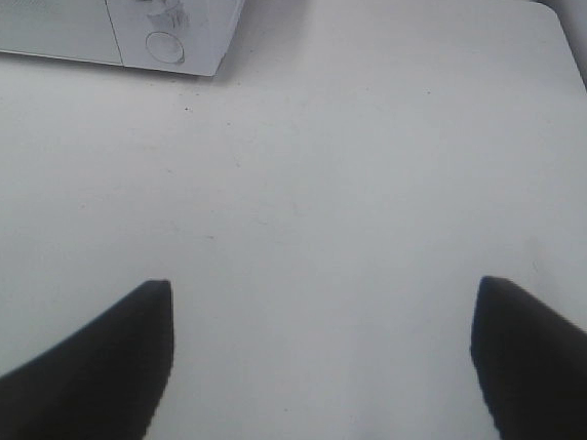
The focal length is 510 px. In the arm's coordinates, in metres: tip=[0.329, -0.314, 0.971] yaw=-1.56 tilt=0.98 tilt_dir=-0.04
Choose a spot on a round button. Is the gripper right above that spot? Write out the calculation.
Round button: pixel (163, 45)
Where the gripper would land: below the picture
Error right in the picture ≈ -0.127 m
Error up in the picture ≈ 0.346 m
Picture right, in the arm's axes = (cos(yaw), sin(yaw)) = (cos(-1.56), sin(-1.56)) = (0.011, -1.000)
Picture up, in the arm's axes = (-sin(yaw), cos(yaw)) = (1.000, 0.011)
Move = error right * picture right + error up * picture up = -0.127 * (0.011, -1.000) + 0.346 * (1.000, 0.011) = (0.345, 0.131) m
Target = tip + move = (0.329, -0.314) + (0.345, 0.131) = (0.674, -0.183) m
Distance to move = sqrt(0.345^2 + 0.131^2) = 0.369 m
Lined up (within 0.02 m)? 0.369 >= 0.02, so no
